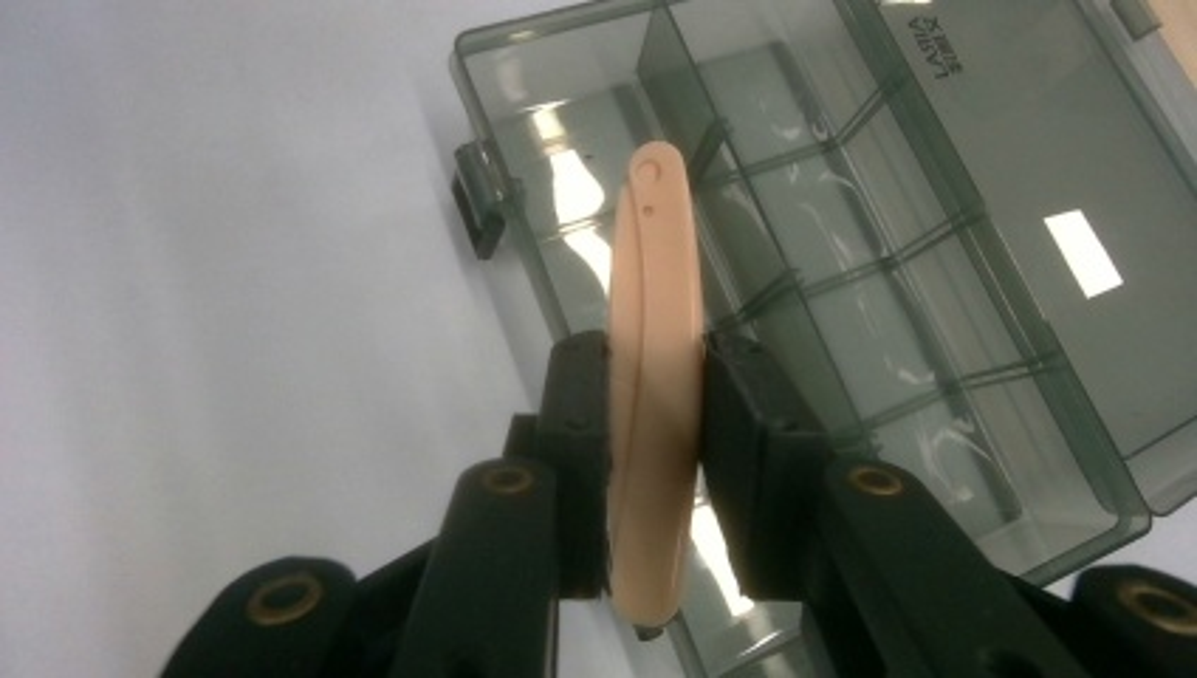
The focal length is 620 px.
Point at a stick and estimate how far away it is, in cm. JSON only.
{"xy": [656, 283], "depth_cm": 8.6}
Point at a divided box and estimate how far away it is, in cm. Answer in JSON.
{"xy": [907, 238], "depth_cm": 21.1}
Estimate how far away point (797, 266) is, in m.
0.210
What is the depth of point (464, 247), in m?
0.200
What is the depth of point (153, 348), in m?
0.183
